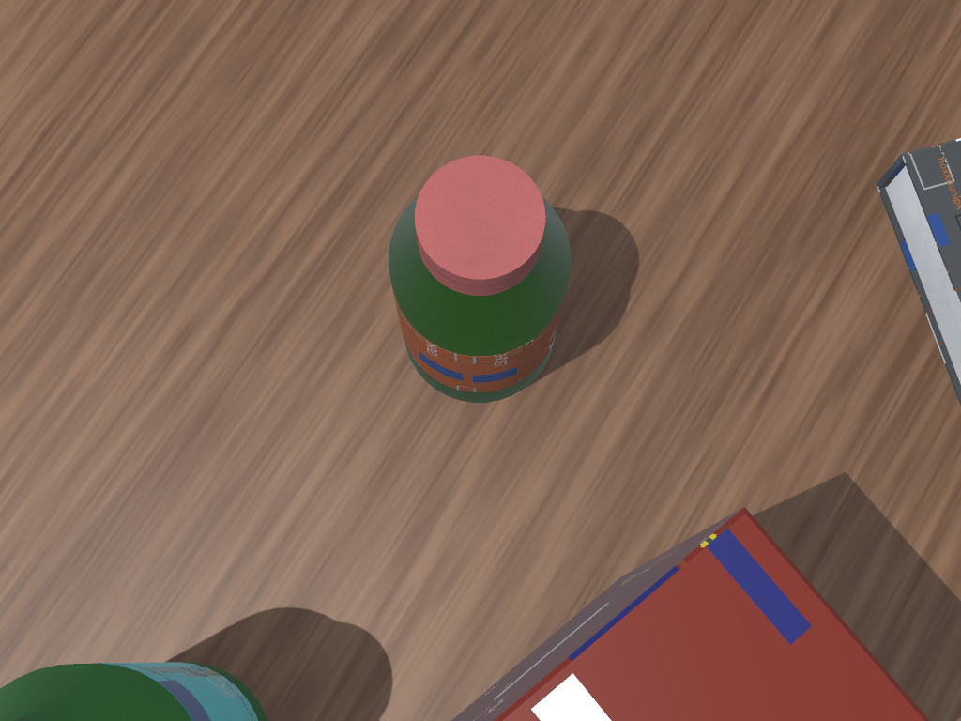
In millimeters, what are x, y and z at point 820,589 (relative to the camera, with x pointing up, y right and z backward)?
(-67, 99, -359)

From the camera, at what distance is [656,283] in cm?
38.1

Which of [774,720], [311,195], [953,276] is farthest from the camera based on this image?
[311,195]

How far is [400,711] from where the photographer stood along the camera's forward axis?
35.1 cm

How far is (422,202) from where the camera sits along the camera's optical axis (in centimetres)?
28.2

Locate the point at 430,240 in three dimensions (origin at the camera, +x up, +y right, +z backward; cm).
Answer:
(2.7, -1.1, -28.0)

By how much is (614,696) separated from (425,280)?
13.5 cm

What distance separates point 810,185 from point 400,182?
129mm

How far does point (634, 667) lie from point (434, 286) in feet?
0.43

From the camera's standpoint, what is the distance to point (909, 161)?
36.4cm

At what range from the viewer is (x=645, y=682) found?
185mm

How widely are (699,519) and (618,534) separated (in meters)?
0.02

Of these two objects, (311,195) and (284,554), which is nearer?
(284,554)

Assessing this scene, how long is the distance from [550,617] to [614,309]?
0.312 ft

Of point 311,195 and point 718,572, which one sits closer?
point 718,572

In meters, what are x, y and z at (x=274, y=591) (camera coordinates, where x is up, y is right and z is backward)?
(-0.067, -0.060, -0.359)

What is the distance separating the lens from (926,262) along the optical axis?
373 millimetres

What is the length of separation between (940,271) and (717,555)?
8.27 inches

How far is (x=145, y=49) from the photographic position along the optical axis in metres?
0.40

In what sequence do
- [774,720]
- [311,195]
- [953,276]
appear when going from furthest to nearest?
[311,195] > [953,276] > [774,720]

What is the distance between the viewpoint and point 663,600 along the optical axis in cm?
18.8

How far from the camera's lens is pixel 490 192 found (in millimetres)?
283
